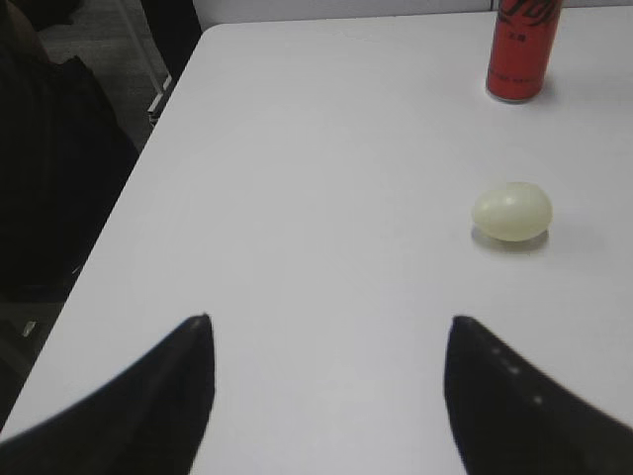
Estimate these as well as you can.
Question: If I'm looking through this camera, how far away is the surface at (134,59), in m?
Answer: around 2.09m

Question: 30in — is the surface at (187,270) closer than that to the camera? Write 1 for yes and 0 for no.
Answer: 1

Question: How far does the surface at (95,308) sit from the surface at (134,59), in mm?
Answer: around 1959mm

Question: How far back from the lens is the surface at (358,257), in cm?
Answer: around 39cm

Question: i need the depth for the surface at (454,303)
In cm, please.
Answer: around 36cm

